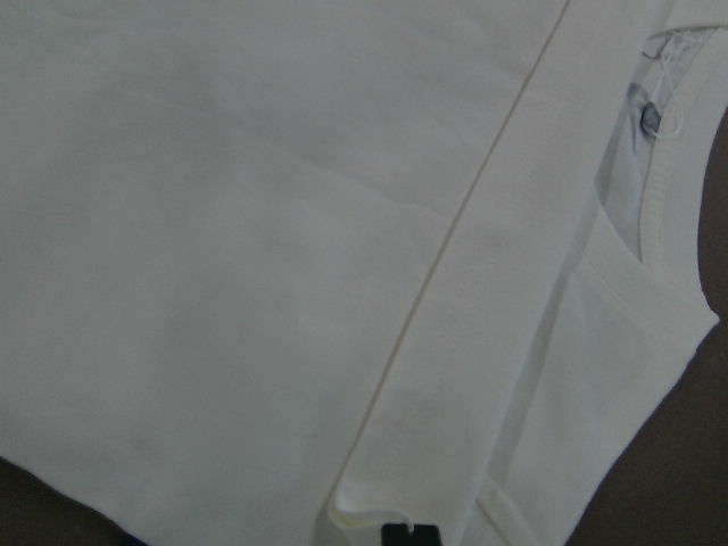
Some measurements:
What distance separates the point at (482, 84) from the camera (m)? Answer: roughly 0.243 m
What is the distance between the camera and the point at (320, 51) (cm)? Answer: roughly 23.4 cm
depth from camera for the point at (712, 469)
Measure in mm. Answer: roughly 214 mm
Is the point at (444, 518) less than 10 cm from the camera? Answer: no
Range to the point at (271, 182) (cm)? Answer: roughly 21.3 cm
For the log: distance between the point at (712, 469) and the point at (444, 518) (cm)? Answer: roughly 12.3 cm
